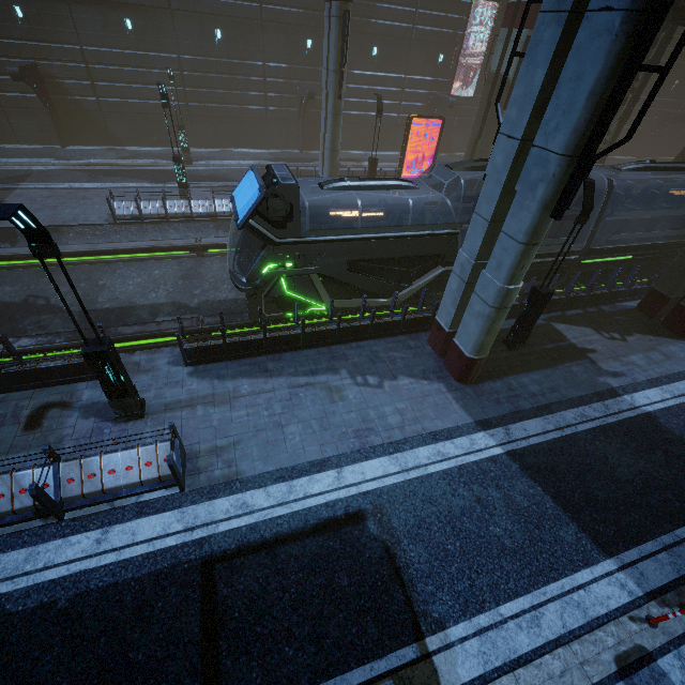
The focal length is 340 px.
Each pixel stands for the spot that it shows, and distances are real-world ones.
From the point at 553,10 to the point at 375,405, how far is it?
9.25 m

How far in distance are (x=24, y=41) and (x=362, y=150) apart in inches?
976

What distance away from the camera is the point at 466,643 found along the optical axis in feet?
20.2

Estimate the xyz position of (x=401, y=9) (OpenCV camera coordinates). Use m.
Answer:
(4.59, -25.77, 26.47)

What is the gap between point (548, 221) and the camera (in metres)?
7.51

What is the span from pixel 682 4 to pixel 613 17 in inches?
880

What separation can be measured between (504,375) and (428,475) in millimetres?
4914

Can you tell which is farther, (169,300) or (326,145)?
(326,145)

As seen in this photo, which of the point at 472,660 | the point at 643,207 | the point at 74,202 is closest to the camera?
the point at 472,660

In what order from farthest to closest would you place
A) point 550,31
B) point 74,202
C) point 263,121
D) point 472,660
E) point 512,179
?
point 263,121, point 74,202, point 512,179, point 550,31, point 472,660

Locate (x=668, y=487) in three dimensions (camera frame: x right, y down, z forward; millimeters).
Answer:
(8415, 3745, 8844)

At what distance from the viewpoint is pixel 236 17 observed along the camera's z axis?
24094 mm

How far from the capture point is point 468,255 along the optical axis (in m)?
9.57

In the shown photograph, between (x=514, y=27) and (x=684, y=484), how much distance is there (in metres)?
23.8

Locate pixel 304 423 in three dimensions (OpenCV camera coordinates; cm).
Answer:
(-103, 220, 933)

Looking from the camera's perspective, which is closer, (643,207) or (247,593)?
(247,593)

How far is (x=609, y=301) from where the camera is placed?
15.3m

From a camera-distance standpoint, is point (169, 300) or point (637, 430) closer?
point (637, 430)

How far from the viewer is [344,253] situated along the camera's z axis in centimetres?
1117

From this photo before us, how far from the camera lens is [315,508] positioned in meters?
7.67

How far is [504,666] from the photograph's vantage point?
600 centimetres

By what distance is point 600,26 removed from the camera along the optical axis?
5613mm

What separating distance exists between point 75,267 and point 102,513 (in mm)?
13358
